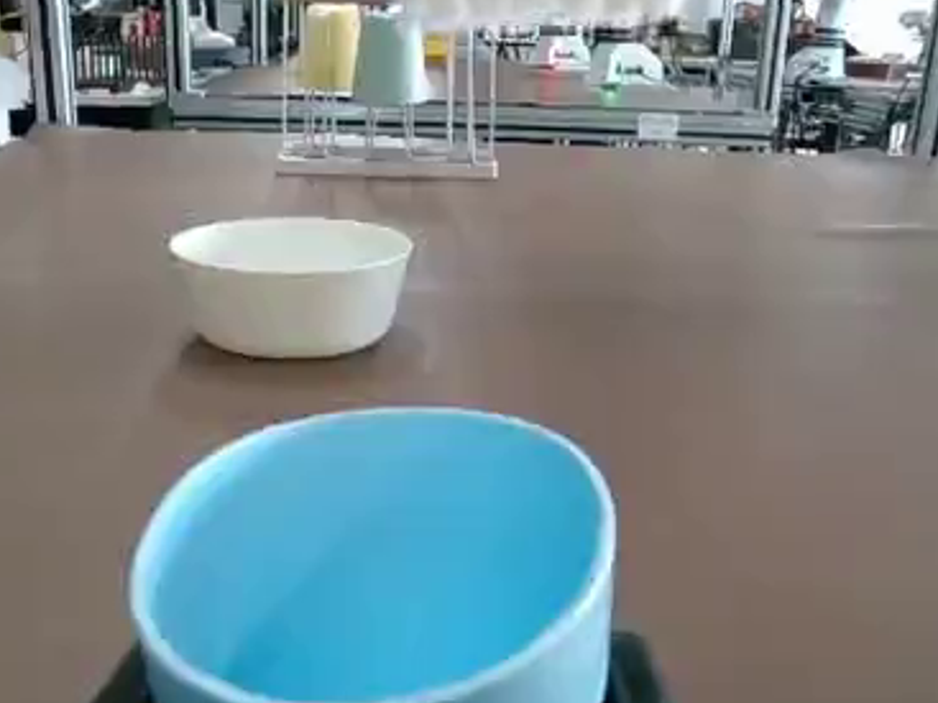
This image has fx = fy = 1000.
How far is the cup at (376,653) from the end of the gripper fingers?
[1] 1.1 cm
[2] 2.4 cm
2

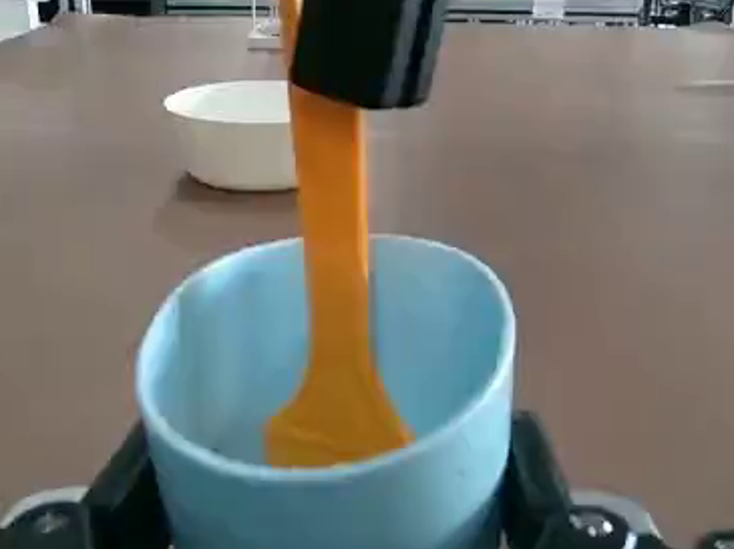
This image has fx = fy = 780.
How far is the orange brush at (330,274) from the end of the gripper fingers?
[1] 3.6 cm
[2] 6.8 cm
1

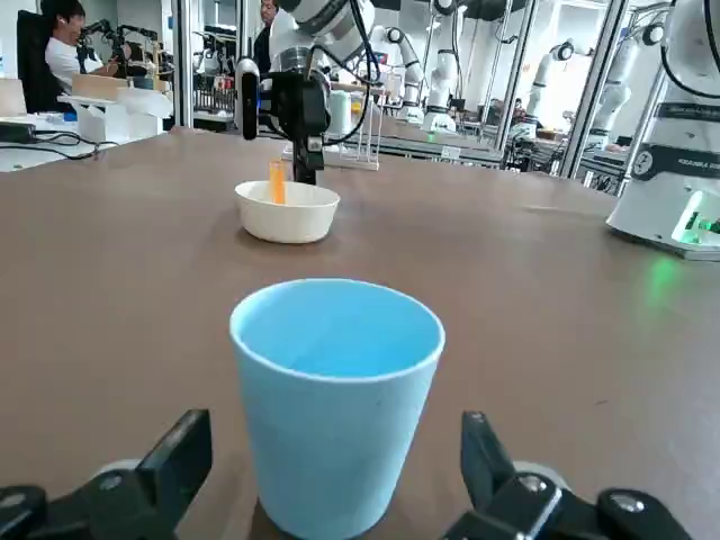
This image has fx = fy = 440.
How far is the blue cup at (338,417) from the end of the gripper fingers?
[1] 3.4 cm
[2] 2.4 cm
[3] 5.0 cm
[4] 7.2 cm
2

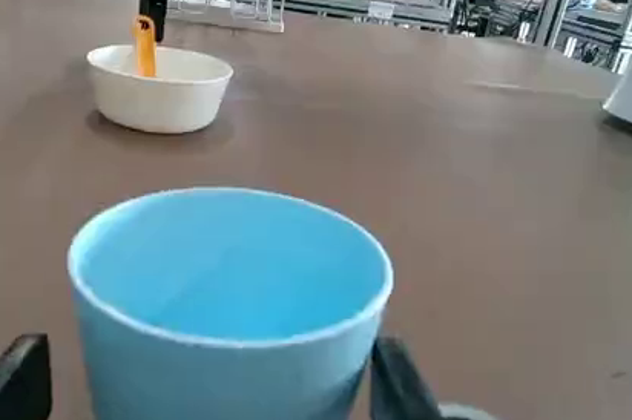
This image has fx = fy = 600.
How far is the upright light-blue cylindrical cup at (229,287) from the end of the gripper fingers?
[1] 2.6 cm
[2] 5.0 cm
1

